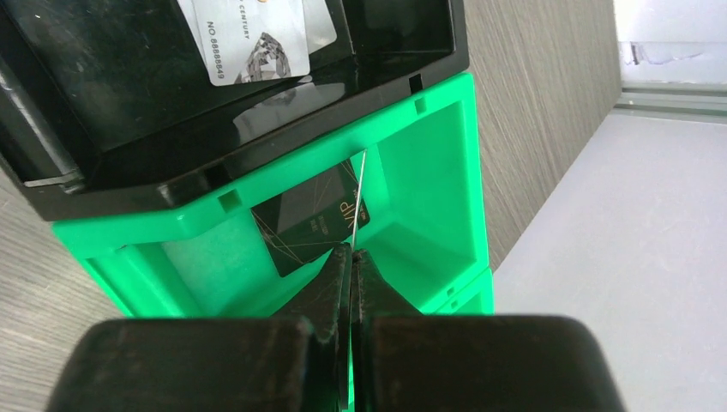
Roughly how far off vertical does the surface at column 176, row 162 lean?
1 deg
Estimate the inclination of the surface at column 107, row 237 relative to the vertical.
40 deg
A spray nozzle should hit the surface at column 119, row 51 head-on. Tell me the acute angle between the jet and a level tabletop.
89 deg
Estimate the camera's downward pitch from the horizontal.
49 deg
